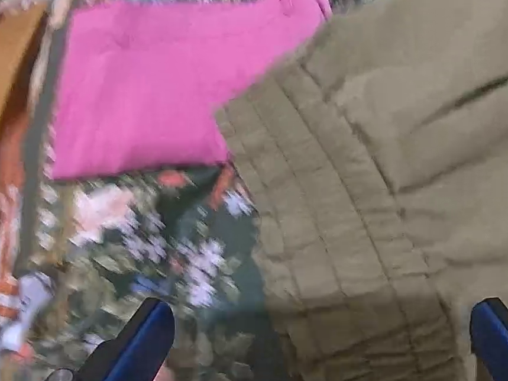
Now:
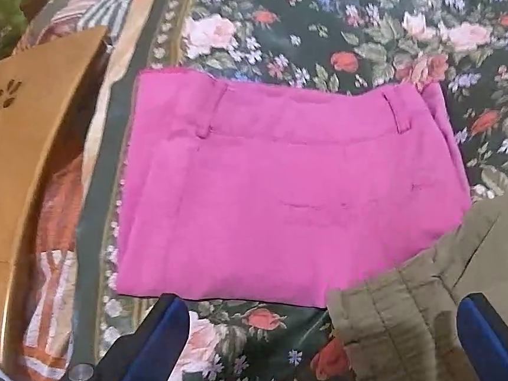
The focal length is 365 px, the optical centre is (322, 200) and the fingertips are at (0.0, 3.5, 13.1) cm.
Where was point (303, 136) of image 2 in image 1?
[207, 33]
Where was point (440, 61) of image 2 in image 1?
out of view
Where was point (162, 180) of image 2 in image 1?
[90, 85]
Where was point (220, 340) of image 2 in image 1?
[135, 200]
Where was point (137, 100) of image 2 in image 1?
[71, 33]
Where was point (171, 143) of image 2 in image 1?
[97, 57]
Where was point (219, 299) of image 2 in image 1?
[136, 169]
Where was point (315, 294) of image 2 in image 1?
[217, 151]
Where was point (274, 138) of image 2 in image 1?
[183, 38]
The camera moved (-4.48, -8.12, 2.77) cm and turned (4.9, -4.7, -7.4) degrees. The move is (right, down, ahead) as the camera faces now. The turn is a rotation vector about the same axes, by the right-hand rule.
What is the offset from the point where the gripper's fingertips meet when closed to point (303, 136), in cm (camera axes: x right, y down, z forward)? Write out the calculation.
Match in image 1: (207, 33)
Lens distortion: too large to triangulate
Estimated depth: about 27.0 cm
Right of the camera = (x - centre x) * depth / focal length = (303 - 322) * 27.0 / 365 = -1.4 cm
Down from the camera = (y - centre y) * depth / focal length = (136 - 200) * 27.0 / 365 = -4.7 cm
Offset = (right, down, depth) - fingertips = (-1.4, -4.7, 27.0) - (0.0, 3.5, 13.1) = (-1.4, -8.2, 13.9) cm
Would closing now pinch that exact spot? no
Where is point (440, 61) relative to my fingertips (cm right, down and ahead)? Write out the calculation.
Match in image 1: out of view, so can't triangulate
Estimated depth: about 30.5 cm
Right of the camera: about 10.8 cm
Down from the camera: about -12.7 cm
Offset = (right, down, depth) - fingertips = (10.8, -12.7, 30.5) - (0.0, 3.5, 13.1) = (10.8, -16.2, 17.4) cm
Would closing now pinch that exact spot? no
